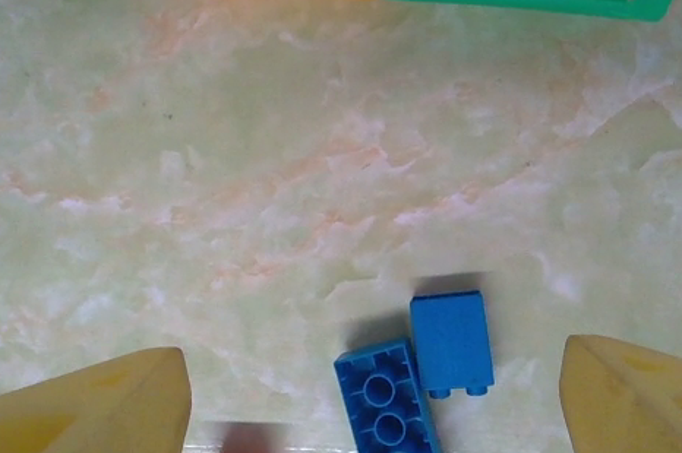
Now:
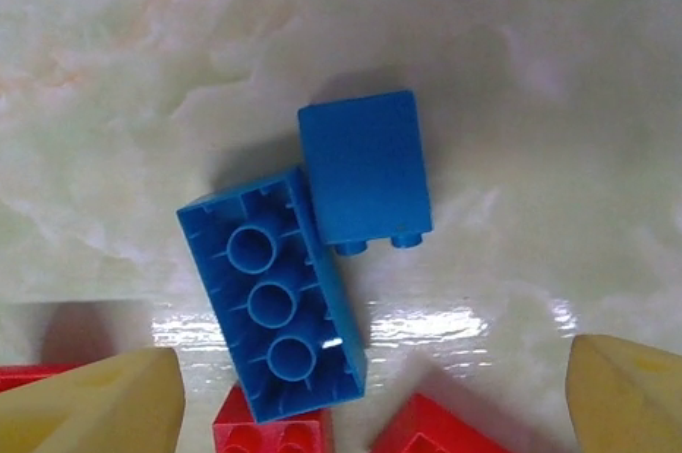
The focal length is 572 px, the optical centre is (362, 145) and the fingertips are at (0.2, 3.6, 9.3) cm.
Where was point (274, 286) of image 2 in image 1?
[392, 416]
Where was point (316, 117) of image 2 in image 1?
[420, 305]
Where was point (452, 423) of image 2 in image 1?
out of view
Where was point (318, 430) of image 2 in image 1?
out of view
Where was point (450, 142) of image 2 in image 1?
[505, 325]
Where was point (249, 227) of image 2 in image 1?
[378, 375]
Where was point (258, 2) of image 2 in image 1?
[385, 230]
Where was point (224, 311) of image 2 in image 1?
[358, 432]
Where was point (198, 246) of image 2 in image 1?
[344, 386]
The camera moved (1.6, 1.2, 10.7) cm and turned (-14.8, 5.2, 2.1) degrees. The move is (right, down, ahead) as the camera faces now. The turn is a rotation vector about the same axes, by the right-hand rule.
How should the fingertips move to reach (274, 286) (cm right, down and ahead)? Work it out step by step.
Same point in image 1: (392, 416)
Lens distortion: small
With the camera's turn undone = (392, 416) rotated by (14.8, -5.2, -2.1) degrees = (346, 251)
Disparity in x = 346 − 274 = 72 px
Pixels from centre = 346 − 362 = -16 px
Depth = (focal length × move right − pixels from centre × move ahead) ÷ disparity = (572 × 1.6 − (-16) × 10.7) ÷ 72 = (915.2 − (-171.2)) ÷ 72 = 1086.4 ÷ 72 = 15.1 cm
Right of the camera = (x − centre x) × depth ÷ focal length = (274 − 362) × 15.1 ÷ 572 = -2.3 cm
Down from the camera = (y − centre y) × depth ÷ focal length = (286 − 145) × 15.1 ÷ 572 = 3.7 cm
Offset = (right, down, depth) − fingertips = (-2.3, 3.7, 15.1) − (0.2, 3.6, 9.3) = (-2.5, 0.1, 5.8) cm
Between the fingers? no
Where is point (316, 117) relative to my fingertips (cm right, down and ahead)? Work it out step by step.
Same point in image 1: (420, 305)
Lens distortion: small
With the camera's turn undone = (420, 305) rotated by (14.8, -5.2, -2.1) degrees = (369, 152)
Disparity in x = 369 − 316 = 53 px
Pixels from centre = 369 − 362 = 7 px
Depth = (focal length × move right − pixels from centre × move ahead) ÷ disparity = (572 × 1.6 − 7 × 10.7) ÷ 53 = (915.2 − 74.9) ÷ 53 = 840.3 ÷ 53 = 15.9 cm
Right of the camera = (x − centre x) × depth ÷ focal length = (316 − 362) × 15.9 ÷ 572 = -1.3 cm
Down from the camera = (y − centre y) × depth ÷ focal length = (117 − 145) × 15.9 ÷ 572 = -0.8 cm
Offset = (right, down, depth) − fingertips = (-1.3, -0.8, 15.9) − (0.2, 3.6, 9.3) = (-1.5, -4.4, 6.6) cm
Between the fingers? no
